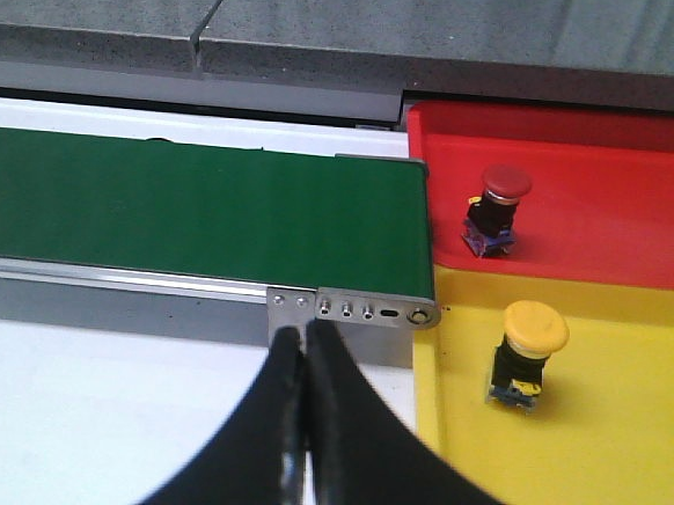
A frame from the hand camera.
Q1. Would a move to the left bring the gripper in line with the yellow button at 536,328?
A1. no

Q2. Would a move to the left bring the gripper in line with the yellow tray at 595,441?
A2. no

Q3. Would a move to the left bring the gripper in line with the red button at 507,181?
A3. no

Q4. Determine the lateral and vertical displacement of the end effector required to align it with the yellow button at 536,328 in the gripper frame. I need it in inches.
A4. 5.4 inches to the right, 4.4 inches down

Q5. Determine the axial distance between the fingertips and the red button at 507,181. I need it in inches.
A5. approx. 12.9 inches

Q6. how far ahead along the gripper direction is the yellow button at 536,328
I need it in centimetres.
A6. approx. 19.9 centimetres

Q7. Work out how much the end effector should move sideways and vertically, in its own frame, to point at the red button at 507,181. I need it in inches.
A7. 6.1 inches to the right, 2.4 inches down

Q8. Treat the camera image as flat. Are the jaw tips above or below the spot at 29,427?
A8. above

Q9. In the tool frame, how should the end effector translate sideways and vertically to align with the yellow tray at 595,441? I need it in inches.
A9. 7.2 inches to the right, 7.6 inches down

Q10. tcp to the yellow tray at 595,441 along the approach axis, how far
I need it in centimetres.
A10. approx. 19.6 centimetres

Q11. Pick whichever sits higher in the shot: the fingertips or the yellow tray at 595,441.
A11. the fingertips

